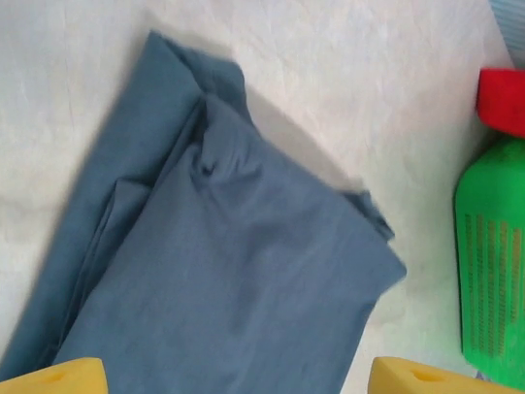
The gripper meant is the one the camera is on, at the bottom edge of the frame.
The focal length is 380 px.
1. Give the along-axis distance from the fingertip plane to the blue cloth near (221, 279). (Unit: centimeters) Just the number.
10.5
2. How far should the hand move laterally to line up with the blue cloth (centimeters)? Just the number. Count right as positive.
-0.7
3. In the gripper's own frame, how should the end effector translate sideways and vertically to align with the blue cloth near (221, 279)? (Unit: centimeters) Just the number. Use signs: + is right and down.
(-0.7, 3.9)
